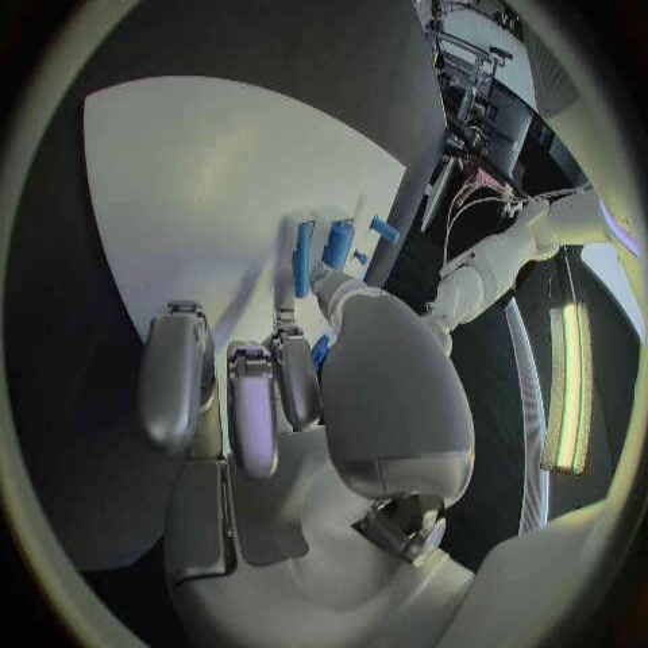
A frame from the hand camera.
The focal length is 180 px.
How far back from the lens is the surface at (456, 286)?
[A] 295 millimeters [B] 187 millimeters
A
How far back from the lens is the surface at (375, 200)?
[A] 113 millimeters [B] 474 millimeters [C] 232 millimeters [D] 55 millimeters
C
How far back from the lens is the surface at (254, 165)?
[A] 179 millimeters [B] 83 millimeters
B
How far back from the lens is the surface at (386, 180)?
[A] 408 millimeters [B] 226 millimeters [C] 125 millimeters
B
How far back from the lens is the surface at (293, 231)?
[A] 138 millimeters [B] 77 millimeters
A
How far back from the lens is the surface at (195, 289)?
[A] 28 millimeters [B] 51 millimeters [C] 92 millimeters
C
